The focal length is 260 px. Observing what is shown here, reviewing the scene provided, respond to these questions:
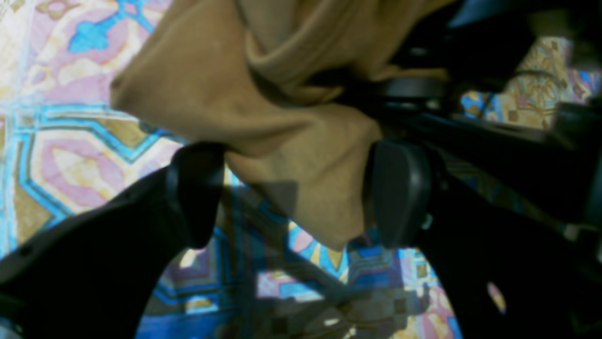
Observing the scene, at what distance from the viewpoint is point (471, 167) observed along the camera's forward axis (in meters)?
0.168

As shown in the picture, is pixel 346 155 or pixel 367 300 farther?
pixel 367 300

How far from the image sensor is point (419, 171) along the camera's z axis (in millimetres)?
67

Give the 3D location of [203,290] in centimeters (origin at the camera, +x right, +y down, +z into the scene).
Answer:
(-4.7, 5.4, 11.6)

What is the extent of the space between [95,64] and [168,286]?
0.103 m

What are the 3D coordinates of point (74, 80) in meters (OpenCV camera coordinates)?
(-0.101, -0.040, 0.109)

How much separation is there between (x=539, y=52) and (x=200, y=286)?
29.1 centimetres

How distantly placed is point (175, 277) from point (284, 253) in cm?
5.0

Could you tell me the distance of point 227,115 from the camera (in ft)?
0.309

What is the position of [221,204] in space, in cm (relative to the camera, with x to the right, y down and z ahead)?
(-4.1, 1.6, 12.2)

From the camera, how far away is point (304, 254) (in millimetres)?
130

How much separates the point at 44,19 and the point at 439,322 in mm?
246

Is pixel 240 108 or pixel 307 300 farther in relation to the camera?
pixel 307 300

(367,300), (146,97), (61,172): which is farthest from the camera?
(367,300)

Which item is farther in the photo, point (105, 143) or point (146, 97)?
point (105, 143)

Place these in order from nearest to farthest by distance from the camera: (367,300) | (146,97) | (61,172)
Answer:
(146,97) < (61,172) < (367,300)

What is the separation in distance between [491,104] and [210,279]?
0.213m

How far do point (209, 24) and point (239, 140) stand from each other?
43 millimetres

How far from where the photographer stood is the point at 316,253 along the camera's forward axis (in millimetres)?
132

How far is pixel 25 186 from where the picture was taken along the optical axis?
0.101m

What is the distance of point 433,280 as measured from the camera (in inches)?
5.86

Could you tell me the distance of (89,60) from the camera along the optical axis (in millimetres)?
111

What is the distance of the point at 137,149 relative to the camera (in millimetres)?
113
